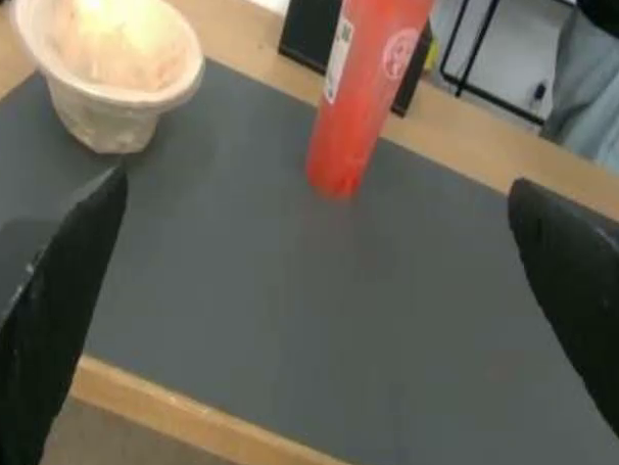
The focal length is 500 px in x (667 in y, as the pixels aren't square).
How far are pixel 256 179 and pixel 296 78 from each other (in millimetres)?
251

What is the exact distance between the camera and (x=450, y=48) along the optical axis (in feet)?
9.859

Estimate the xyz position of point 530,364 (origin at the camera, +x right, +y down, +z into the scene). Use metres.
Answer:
(0.179, 0.080, 0.421)

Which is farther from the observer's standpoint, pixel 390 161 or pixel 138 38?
pixel 390 161

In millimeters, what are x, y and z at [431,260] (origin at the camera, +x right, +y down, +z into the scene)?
(112, 18, 471)

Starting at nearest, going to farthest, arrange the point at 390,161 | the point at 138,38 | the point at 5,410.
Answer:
1. the point at 5,410
2. the point at 138,38
3. the point at 390,161

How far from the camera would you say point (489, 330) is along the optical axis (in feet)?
1.410

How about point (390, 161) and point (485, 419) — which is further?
point (390, 161)

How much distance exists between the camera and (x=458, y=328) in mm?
415

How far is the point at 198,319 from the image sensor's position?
31.4 centimetres

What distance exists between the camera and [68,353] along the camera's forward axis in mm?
101

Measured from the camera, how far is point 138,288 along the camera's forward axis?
311 millimetres

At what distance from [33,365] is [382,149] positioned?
21.35 inches

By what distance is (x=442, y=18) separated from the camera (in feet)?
9.668

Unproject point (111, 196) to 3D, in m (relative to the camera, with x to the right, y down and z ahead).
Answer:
(-0.049, -0.007, 0.119)

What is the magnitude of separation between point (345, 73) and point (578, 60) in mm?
1287

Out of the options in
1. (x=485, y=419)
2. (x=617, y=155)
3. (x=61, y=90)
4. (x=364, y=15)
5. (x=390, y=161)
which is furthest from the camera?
(x=617, y=155)

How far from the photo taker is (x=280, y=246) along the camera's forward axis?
0.397 metres

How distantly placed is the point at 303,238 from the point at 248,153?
100mm

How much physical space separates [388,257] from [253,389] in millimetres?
190

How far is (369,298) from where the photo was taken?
15.61 inches

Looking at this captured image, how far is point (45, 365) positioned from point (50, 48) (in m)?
0.357

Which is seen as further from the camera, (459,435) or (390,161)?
(390,161)
